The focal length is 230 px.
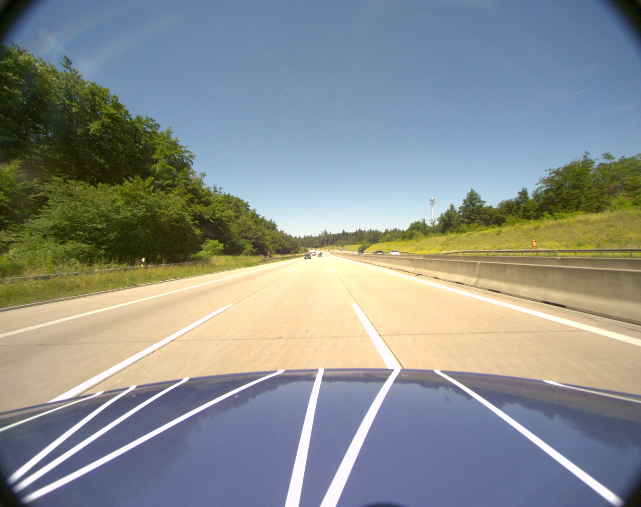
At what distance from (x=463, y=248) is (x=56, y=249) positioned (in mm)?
57515

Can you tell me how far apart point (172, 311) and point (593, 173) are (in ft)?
263

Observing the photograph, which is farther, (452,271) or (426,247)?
(426,247)

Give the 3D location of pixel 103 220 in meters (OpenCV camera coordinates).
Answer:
(-14.76, -2.38, 15.20)

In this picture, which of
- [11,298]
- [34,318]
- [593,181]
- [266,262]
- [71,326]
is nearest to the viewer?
[71,326]

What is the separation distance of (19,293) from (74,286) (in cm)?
197

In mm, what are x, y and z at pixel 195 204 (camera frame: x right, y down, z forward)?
(-21412, -8736, 38073)

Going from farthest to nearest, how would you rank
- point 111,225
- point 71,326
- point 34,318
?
1. point 111,225
2. point 34,318
3. point 71,326

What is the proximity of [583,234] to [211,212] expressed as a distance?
52.1 m

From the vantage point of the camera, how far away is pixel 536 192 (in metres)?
77.5

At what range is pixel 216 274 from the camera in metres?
20.8

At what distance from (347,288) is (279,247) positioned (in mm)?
64769

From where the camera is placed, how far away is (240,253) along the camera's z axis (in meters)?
43.9

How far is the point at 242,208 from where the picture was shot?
7277 centimetres

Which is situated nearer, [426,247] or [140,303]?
[140,303]

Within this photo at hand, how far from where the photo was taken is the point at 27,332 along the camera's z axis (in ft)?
17.4

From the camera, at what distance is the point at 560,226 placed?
3308 centimetres

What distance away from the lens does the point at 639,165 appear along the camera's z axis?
162 feet

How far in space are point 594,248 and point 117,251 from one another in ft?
149

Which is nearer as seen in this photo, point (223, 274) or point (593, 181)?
point (223, 274)

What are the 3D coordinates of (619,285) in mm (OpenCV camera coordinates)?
(6122, 601, 4622)

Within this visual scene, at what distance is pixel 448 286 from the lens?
1007 cm

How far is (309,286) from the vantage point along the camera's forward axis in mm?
11165
